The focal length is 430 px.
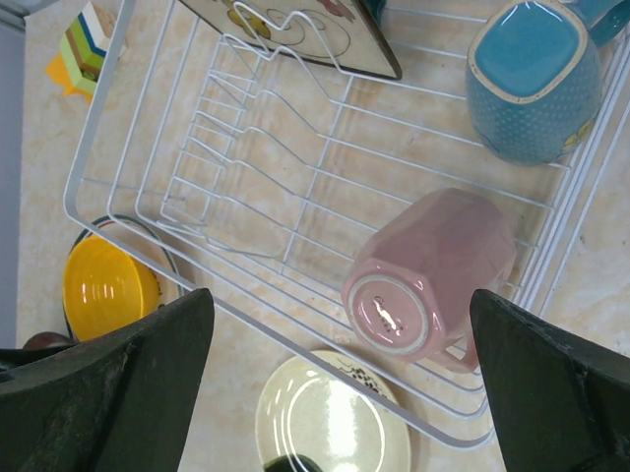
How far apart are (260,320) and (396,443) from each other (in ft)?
0.567

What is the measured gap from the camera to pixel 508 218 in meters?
0.317

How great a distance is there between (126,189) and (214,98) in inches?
6.37

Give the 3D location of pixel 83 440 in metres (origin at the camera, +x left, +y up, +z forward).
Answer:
(0.041, -0.036, 0.078)

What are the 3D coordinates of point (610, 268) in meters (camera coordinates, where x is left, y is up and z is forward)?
(-0.208, -0.023, 0.279)

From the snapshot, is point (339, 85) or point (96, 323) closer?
point (339, 85)

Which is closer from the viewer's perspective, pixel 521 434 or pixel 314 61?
pixel 521 434

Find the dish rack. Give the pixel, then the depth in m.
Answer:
(261, 167), 0.443 m

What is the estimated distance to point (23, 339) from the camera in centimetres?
63.6

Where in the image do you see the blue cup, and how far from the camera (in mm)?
[527, 79], 198 mm

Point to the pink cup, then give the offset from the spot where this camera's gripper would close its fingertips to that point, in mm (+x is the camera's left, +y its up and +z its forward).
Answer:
[433, 270], offset (-51, 4, 63)

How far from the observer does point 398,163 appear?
36.6cm

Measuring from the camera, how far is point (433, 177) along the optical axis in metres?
0.349

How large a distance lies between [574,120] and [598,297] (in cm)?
13.6

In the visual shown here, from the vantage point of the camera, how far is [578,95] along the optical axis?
0.672ft

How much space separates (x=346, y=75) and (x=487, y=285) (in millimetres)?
250

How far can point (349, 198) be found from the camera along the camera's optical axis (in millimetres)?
388

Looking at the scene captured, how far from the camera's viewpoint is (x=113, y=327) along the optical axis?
475 mm

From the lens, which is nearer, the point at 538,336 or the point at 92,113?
the point at 538,336

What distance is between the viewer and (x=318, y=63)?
15.76 inches
